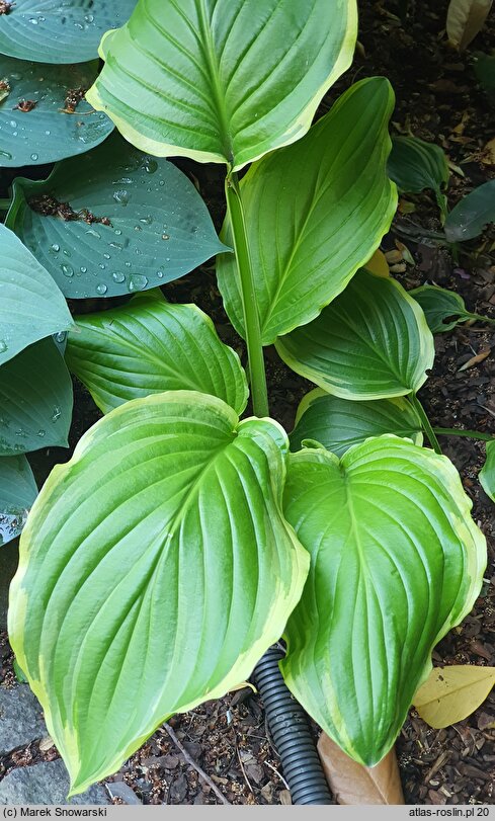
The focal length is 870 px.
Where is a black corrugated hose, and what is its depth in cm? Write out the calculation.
Position in the image: (291, 734)
Edges: (264, 655), (315, 803)
Size in the image = √((315 - 264)² + (803 - 655)²) = 157 px
Actual size ≈ 11.0 cm
Distance from the camera = focal length · actual size / size in the image = 870 · 11.0 / 157 = 61.0 cm
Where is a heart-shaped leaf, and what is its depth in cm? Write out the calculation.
Position in the image: (152, 573)
Edges: (73, 792), (225, 406)
Size in the image = √((225 - 73)² + (792 - 406)²) = 415 px
Actual size ≈ 23.0 cm
Distance from the camera = focal length · actual size / size in the image = 870 · 23.0 / 415 = 48.2 cm
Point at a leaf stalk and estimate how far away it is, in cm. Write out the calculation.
Position in the image: (247, 297)
Edges: (233, 171), (263, 416)
Size in the image = √((263 - 233)² + (416 - 171)²) = 247 px
Actual size ≈ 16.8 cm
Distance from the camera = focal length · actual size / size in the image = 870 · 16.8 / 247 = 59.2 cm
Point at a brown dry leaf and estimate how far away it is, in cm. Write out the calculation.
Position in the image: (359, 776)
Edges: (320, 757), (403, 797)
Size in the image = √((403 - 320)² + (797 - 757)²) = 92 px
Actual size ≈ 6.4 cm
Distance from the camera = focal length · actual size / size in the image = 870 · 6.4 / 92 = 60.5 cm
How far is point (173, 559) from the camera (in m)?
0.485
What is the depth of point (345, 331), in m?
0.644
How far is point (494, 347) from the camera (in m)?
0.729
